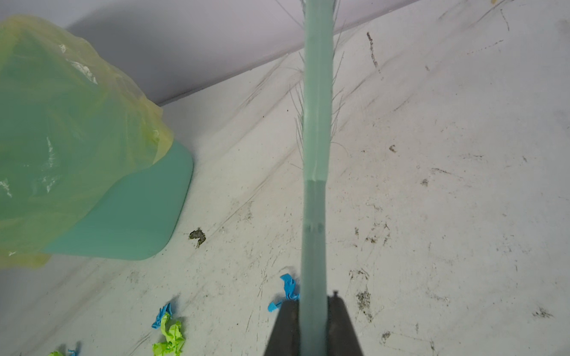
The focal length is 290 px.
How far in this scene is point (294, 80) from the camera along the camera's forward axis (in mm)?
469

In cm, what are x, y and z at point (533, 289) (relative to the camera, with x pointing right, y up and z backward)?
(22.4, -9.3, -25.1)

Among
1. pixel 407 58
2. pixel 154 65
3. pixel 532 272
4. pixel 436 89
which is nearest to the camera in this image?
pixel 532 272

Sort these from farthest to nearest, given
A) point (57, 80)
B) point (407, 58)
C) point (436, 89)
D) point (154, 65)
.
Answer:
point (154, 65), point (407, 58), point (436, 89), point (57, 80)

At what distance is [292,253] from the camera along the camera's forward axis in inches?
14.55

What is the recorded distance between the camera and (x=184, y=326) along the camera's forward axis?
16.02 inches

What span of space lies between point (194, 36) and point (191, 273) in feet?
1.19

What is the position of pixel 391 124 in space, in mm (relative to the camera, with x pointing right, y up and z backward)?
(141, 66, -365)

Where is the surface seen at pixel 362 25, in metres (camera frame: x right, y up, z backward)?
(0.127, 0.234, -0.441)

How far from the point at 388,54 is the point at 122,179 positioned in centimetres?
39.3

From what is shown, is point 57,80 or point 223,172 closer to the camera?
point 57,80

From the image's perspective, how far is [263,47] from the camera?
518mm

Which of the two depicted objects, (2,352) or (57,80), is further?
(2,352)

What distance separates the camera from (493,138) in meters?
0.30

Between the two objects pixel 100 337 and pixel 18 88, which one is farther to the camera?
pixel 100 337

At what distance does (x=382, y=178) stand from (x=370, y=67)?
16.7 cm

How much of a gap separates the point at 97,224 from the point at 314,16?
14.60 inches

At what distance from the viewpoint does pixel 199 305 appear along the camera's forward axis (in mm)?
407

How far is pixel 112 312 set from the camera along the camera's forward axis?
0.47 m

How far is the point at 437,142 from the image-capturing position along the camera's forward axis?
0.33 m

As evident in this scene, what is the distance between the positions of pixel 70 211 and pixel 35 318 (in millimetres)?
347

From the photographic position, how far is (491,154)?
0.30m

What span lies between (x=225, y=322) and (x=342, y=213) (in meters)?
0.19
